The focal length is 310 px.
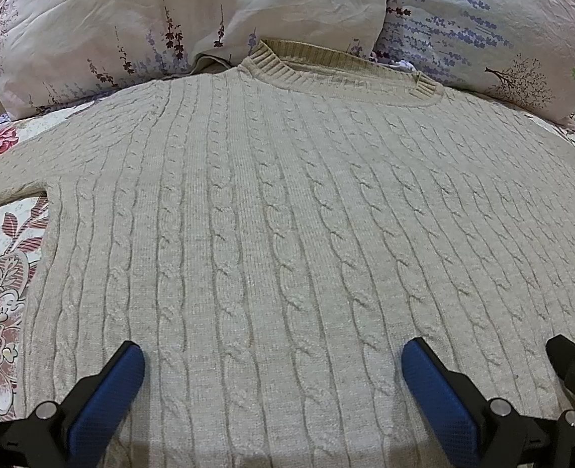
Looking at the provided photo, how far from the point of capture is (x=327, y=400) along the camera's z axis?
0.345ft

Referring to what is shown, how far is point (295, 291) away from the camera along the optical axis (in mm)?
137

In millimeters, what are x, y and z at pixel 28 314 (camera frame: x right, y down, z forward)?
(-136, 39, 115)

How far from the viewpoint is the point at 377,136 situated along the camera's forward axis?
0.761 ft

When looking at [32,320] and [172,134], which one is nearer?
[32,320]

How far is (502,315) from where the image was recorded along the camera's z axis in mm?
128

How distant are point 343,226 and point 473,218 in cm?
9.1

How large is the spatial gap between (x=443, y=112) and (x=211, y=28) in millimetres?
262

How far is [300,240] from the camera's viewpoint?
6.14 inches

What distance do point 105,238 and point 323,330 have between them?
0.416 feet

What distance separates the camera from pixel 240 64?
0.31 meters

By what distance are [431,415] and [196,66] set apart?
1.238 ft

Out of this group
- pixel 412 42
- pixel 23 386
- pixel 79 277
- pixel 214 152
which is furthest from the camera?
pixel 412 42

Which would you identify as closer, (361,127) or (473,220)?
(473,220)

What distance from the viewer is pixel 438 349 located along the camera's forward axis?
0.387 feet

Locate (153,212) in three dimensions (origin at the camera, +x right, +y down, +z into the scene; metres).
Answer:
(-0.077, -0.014, 0.167)

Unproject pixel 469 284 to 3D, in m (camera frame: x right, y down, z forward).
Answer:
(0.096, 0.024, 0.141)

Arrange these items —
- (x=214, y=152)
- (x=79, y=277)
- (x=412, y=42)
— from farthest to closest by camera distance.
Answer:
1. (x=412, y=42)
2. (x=214, y=152)
3. (x=79, y=277)

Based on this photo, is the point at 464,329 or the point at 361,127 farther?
the point at 361,127

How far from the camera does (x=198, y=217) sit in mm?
164

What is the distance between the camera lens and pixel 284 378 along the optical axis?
111mm

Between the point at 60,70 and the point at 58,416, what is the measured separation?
41.8 cm

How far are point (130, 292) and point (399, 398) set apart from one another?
0.423 ft
